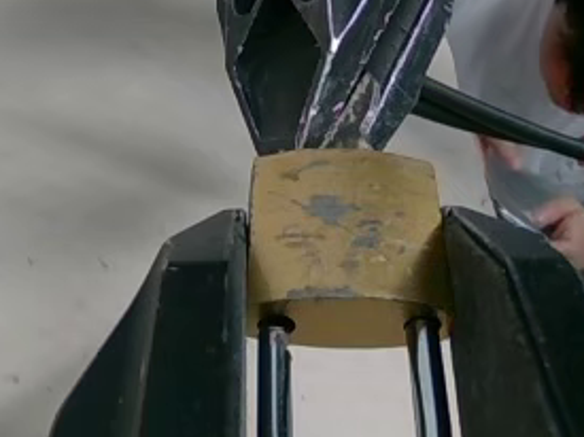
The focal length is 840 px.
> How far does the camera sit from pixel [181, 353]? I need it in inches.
2.8 in
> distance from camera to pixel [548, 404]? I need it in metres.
0.066 m
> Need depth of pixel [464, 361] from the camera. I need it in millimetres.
88 mm
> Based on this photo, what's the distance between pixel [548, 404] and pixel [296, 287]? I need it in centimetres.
3.2 cm
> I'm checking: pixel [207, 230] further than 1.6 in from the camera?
yep
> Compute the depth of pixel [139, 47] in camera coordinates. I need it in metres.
0.271 m
